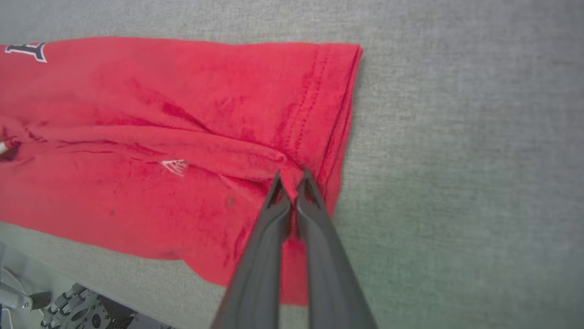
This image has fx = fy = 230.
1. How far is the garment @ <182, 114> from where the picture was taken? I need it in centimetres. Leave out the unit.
12.9
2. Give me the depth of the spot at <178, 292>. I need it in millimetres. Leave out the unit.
136
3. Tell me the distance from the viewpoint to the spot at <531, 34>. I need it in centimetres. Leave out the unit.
8.9
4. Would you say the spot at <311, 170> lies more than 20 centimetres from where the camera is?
No.
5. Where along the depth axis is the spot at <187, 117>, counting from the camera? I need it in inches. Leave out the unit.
5.0
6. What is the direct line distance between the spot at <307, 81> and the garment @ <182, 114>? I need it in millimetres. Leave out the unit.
75
